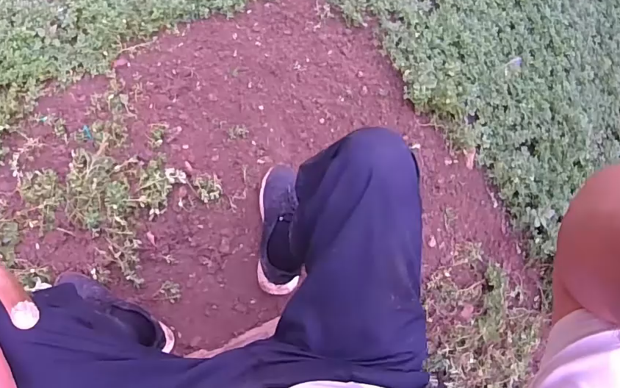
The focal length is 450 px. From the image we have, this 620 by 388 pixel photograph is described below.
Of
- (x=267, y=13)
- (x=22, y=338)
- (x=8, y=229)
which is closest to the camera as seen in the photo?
(x=22, y=338)

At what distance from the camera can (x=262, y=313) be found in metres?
0.960

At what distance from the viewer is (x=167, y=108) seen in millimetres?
997

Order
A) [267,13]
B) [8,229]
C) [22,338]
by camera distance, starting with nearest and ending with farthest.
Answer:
[22,338], [8,229], [267,13]

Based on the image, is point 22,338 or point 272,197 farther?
point 272,197

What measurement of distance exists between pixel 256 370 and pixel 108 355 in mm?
184

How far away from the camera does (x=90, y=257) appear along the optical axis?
0.848m

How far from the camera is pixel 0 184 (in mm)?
857

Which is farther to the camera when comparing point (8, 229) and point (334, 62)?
point (334, 62)

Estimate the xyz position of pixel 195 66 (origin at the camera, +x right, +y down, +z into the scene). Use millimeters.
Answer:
(-269, -307, 1031)

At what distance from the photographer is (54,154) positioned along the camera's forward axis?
35.31 inches

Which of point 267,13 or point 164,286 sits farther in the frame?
point 267,13

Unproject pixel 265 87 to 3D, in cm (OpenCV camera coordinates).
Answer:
(-10.3, -25.7, 106.9)

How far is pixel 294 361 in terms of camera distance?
0.557m

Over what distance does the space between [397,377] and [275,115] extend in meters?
0.694

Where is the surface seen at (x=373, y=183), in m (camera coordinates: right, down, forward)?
(0.074, -0.011, 0.519)

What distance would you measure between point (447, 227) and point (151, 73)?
0.835 metres

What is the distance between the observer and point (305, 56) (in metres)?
1.121

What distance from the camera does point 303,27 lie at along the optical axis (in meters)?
1.162

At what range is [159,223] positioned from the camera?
2.989 ft

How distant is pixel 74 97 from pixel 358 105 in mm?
708

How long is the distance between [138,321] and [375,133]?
559 mm

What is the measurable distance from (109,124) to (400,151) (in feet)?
2.273
